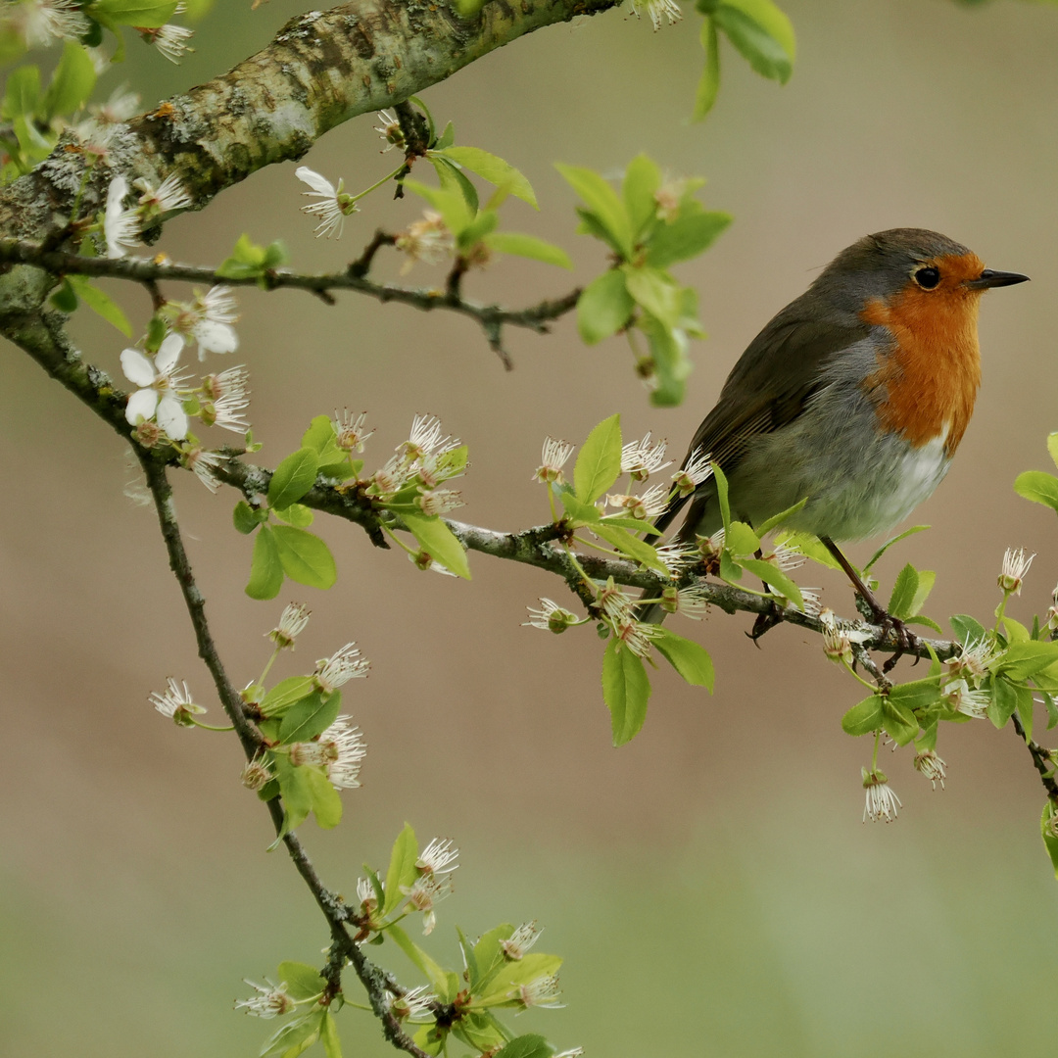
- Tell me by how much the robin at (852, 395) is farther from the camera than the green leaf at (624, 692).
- roughly 14.0 centimeters
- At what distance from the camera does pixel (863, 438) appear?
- roughly 47.9 centimeters
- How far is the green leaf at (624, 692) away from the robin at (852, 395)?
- roughly 16.6 centimeters
